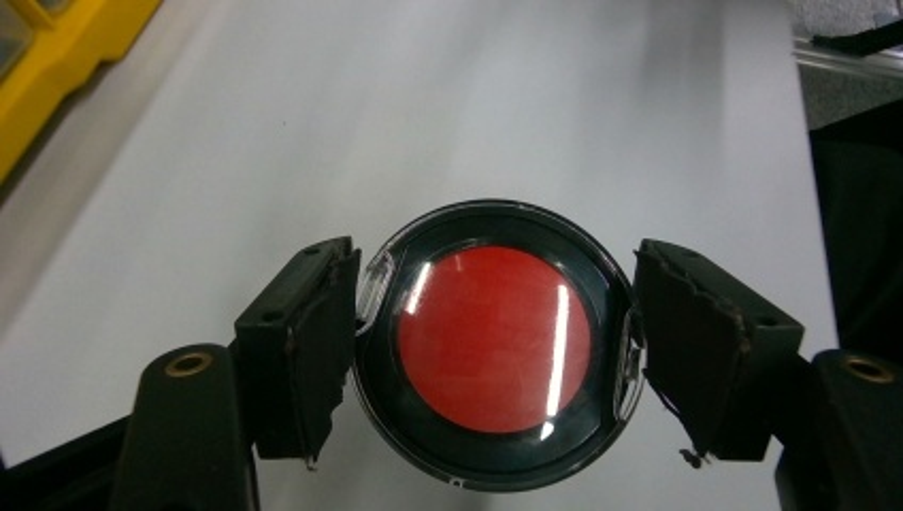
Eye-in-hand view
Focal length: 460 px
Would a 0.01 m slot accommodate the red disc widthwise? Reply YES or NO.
NO

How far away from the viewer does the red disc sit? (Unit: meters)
0.082 m

